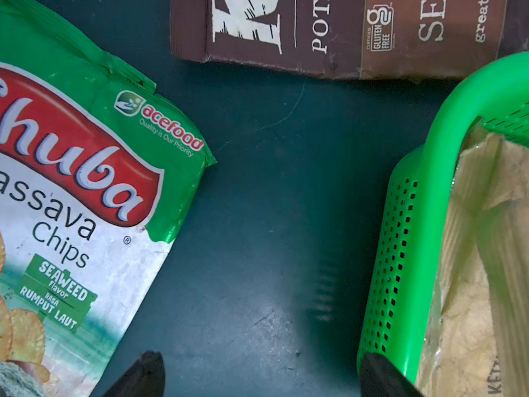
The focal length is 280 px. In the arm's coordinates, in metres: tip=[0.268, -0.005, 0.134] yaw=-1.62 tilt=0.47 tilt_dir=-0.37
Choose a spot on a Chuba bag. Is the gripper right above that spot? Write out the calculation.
Chuba bag: at (21, 230)
Spot straight below the gripper: (237, 277)
Error right in the image ≈ -0.144 m
Error up in the image ≈ 0.038 m
Image right, in the arm's axes = (cos(yaw), sin(yaw)) = (cos(-1.62), sin(-1.62)) = (-0.049, -0.999)
Image up, in the arm's axes = (-sin(yaw), cos(yaw)) = (0.999, -0.049)
Move = error right * image right + error up * image up = -0.144 * (-0.049, -0.999) + 0.038 * (0.999, -0.049) = (0.045, 0.142) m
Goal = tip + move = (0.268, -0.005) + (0.045, 0.142) = (0.313, 0.137) m
Length of the move = sqrt(0.045^2 + 0.142^2) = 0.149 m
Lined up (within 0.02 m)? 0.149 >= 0.02, so no
